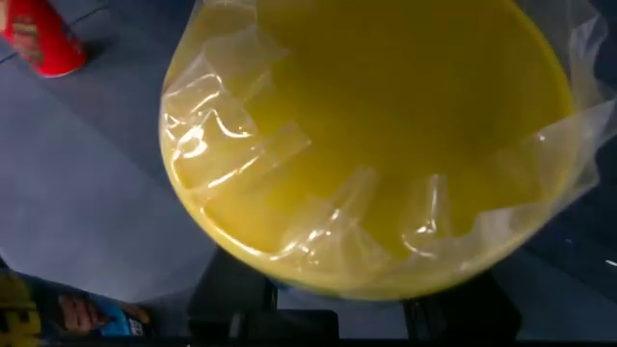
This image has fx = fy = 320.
**depth from camera for the surface at (104, 93)
Answer in inches.**
15.2 inches

**Checking: how far is the surface at (550, 307) from my camera right now (inches)?**
9.6 inches

**Camera distance of the surface at (66, 243) (inches)?**
11.2 inches

**Need depth of the surface at (27, 224) from the camera. Answer in inches.**
11.7 inches

**Check the photo: how much farther is the surface at (78, 119) than the surface at (153, 241) (inches)?**
3.3 inches

**Measure the straight-line distance from the surface at (78, 119) to the surface at (153, 241). Answer in inches.**
7.7 inches

